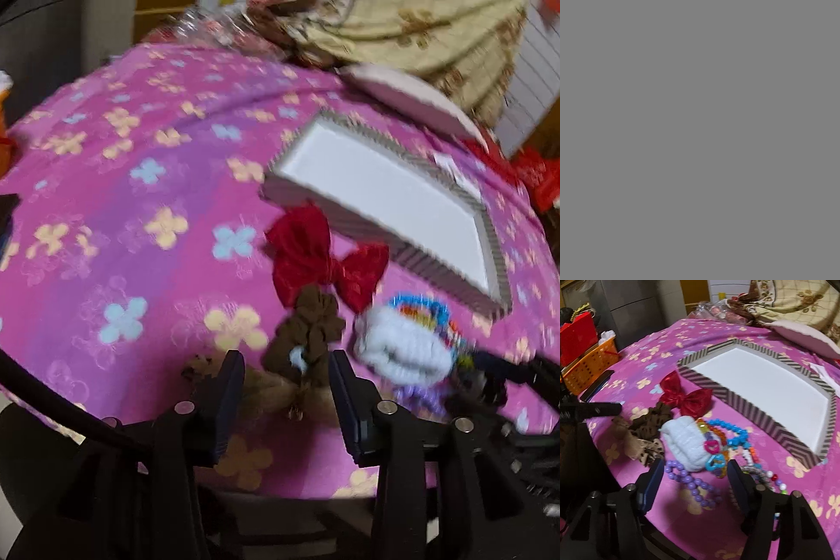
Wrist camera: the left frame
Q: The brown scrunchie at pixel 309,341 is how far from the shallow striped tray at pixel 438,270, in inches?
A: Roughly 6.4in.
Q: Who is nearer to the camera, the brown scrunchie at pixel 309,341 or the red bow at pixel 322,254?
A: The brown scrunchie.
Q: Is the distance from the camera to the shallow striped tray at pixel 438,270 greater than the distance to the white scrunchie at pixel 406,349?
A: Yes.
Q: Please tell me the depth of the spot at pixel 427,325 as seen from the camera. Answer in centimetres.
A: Roughly 18.9cm.
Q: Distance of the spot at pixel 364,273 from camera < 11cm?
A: No.
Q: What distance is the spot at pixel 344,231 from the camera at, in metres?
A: Roughly 0.248m.
